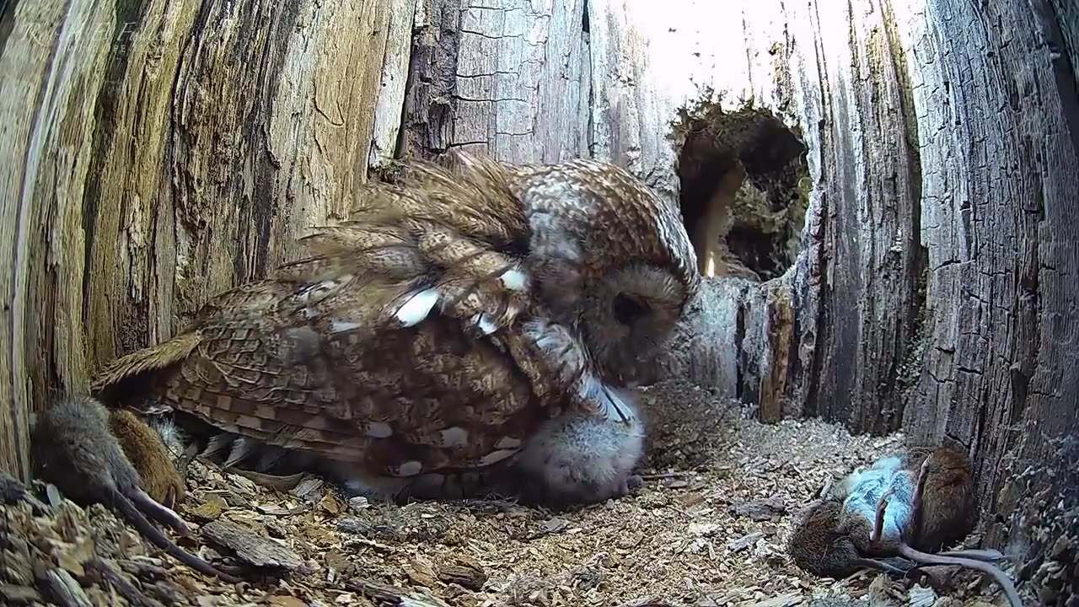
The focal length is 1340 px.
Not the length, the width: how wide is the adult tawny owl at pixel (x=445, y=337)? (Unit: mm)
Probably around 209 mm.
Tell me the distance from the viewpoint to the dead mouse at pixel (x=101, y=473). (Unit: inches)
That's 25.1 in.
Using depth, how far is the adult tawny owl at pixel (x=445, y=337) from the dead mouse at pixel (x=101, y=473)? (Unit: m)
It comes to 0.258 m.
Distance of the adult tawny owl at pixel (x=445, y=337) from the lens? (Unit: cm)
The camera is 84.0 cm from the adult tawny owl at pixel (x=445, y=337).
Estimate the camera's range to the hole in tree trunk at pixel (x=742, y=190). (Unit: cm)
That's 105.4 cm.
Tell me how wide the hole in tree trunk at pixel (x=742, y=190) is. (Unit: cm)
That'd be about 10.1 cm.
